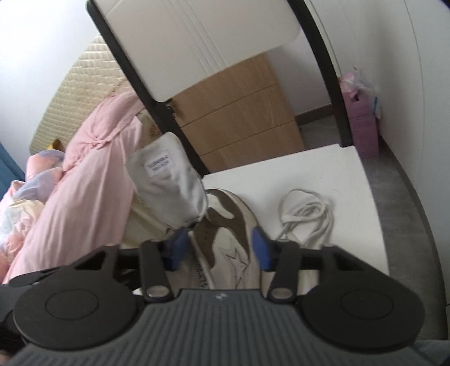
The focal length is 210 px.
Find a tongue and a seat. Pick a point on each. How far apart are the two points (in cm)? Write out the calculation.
Tongue: pixel (168, 180), depth ≈ 23.2 cm
Seat: pixel (337, 174), depth ≈ 27.4 cm
Gap in the image plane ≈ 23.0 cm
Depth gap = 27.4 − 23.2 = 4.2 cm
Total distance = √(gap in the image plane² + depth gap²) = √(23.0² + 4.2²) = 23.4 cm
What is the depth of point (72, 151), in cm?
85.4
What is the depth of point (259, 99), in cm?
64.1
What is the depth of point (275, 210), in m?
0.294
